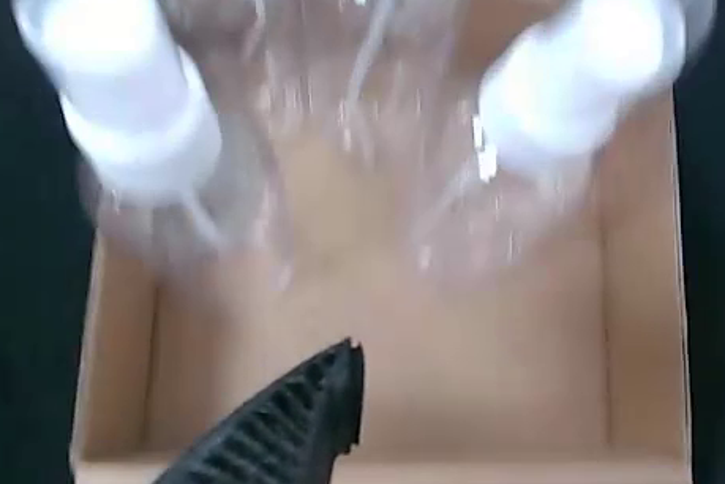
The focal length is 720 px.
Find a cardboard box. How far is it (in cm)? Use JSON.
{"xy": [534, 385], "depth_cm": 23.1}
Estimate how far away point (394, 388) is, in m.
0.23
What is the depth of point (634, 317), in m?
0.21
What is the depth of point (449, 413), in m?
0.23
